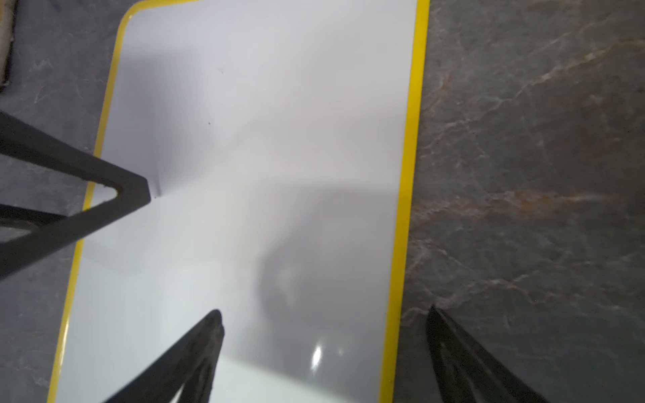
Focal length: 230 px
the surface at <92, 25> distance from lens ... 0.184 m.
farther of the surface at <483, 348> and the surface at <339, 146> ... The surface at <339, 146>.
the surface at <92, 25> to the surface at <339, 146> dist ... 0.234 m.
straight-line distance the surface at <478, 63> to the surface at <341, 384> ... 0.152 m.
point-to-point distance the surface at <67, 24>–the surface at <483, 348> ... 0.351 m.
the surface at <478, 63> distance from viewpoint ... 0.104 m.
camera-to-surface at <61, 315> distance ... 0.157 m.
